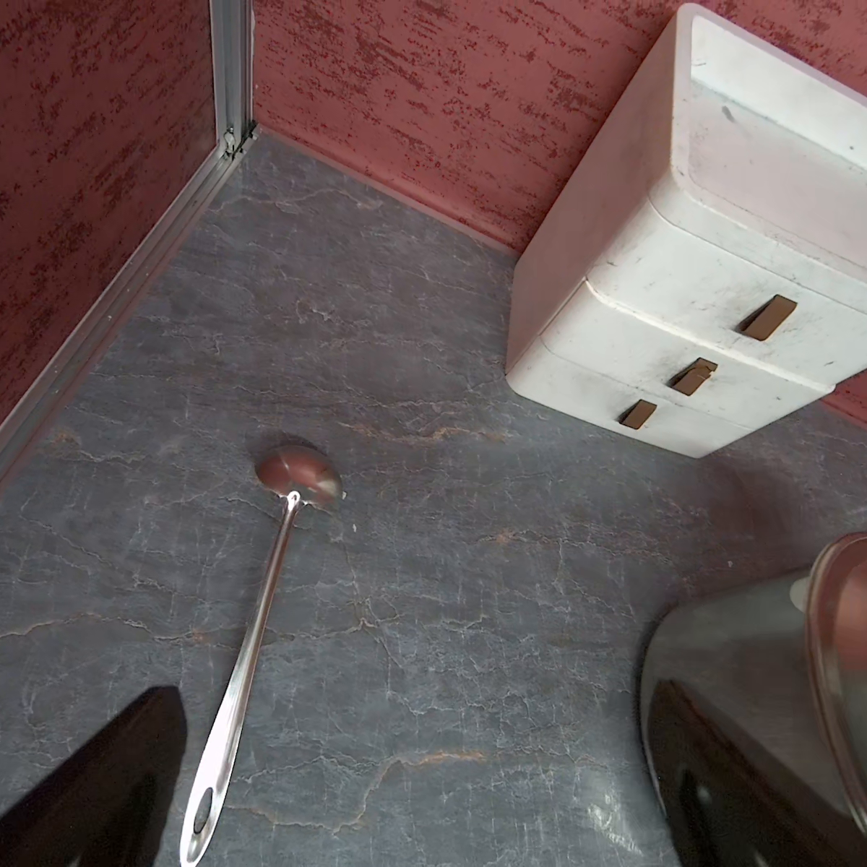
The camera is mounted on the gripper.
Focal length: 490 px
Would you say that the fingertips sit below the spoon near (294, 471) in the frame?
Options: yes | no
yes
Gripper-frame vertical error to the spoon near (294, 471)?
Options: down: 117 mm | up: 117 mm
down: 117 mm
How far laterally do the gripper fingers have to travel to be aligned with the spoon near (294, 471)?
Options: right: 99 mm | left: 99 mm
left: 99 mm
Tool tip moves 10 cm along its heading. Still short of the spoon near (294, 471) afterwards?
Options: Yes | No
Yes
